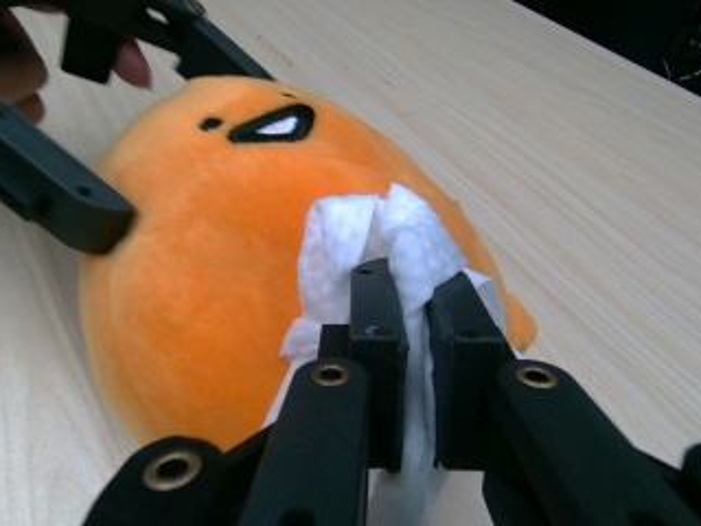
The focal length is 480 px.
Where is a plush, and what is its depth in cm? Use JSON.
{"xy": [246, 147], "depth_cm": 11.7}
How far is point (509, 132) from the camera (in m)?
0.34
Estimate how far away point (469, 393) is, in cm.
7.4
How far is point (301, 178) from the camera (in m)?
0.11
